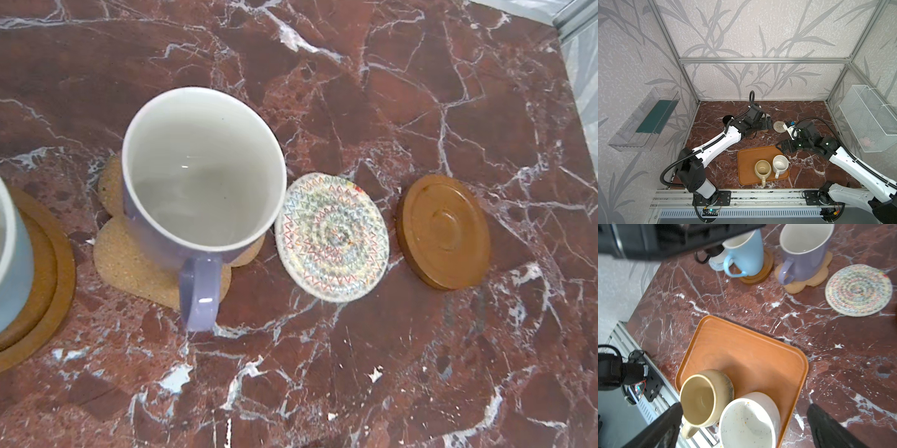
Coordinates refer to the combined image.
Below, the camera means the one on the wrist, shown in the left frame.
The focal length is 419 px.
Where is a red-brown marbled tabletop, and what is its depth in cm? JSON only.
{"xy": [312, 399], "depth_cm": 32.0}
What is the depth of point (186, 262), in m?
0.229
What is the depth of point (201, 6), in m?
0.354
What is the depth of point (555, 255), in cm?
49.2
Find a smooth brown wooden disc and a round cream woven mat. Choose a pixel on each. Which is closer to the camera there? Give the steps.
Smooth brown wooden disc: at (443, 233), depth ≈ 41.0 cm
Round cream woven mat: at (333, 236), depth ≈ 35.3 cm
Comparison: 35.3 < 41.0
Closer: round cream woven mat
